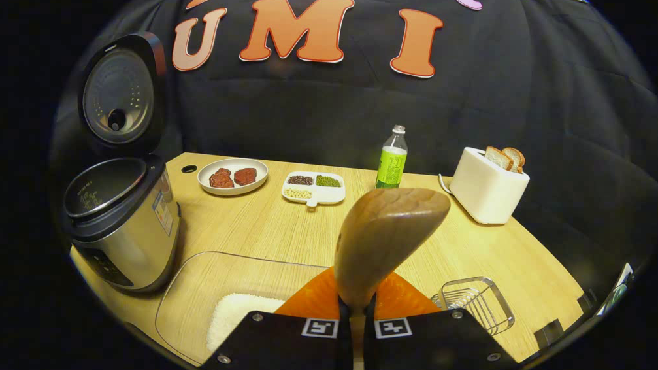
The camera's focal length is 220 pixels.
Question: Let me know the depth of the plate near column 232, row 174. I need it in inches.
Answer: around 22.7 in

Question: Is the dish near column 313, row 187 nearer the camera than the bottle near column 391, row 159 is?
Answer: nope

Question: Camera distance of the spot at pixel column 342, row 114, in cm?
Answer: around 65.5 cm

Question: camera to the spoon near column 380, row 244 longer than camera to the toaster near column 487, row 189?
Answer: nope

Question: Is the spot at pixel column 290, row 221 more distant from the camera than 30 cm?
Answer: yep

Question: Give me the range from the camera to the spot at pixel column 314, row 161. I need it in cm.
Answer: around 75.1 cm

